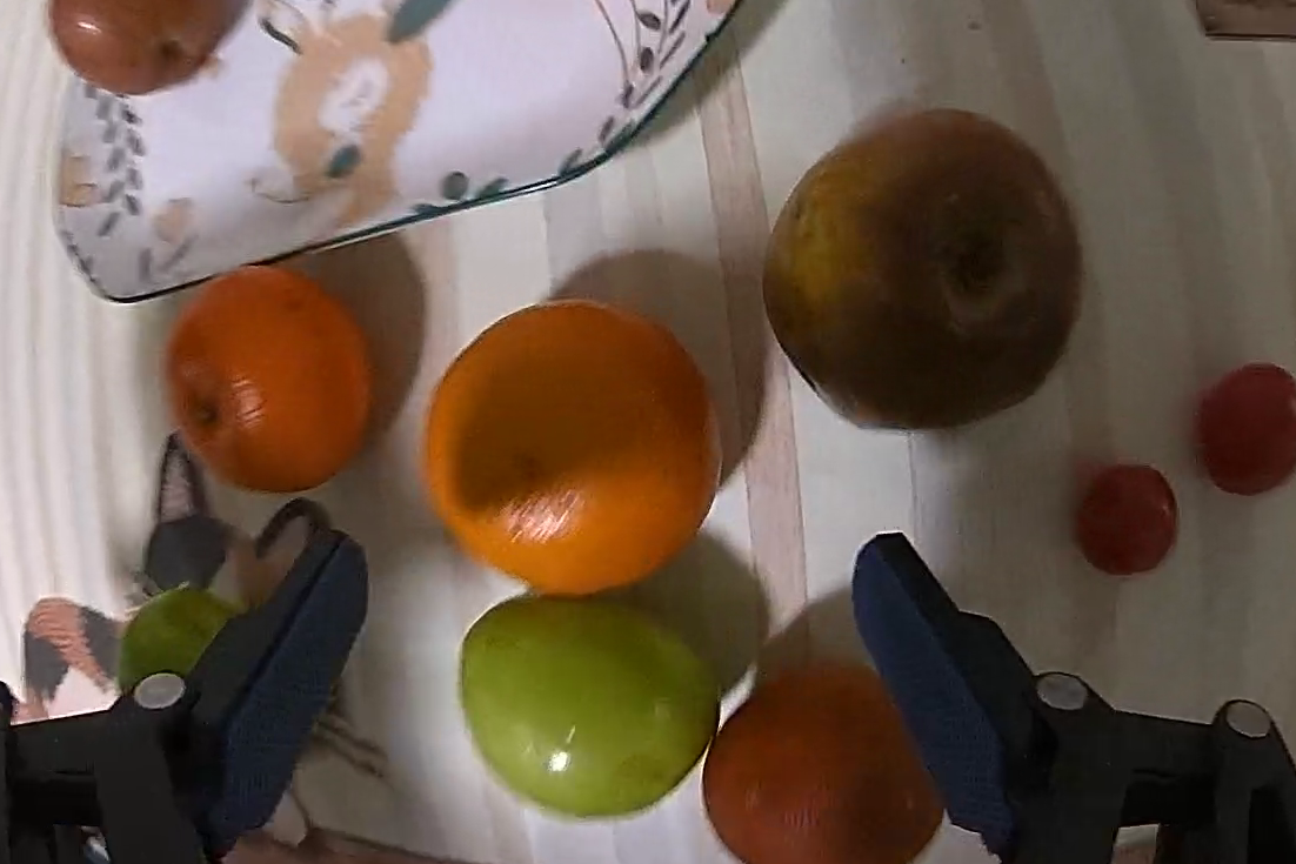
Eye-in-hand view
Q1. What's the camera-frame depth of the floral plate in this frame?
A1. roughly 20.1 cm

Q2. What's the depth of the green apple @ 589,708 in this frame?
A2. roughly 13.4 cm

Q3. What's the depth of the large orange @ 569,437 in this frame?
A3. roughly 13.6 cm

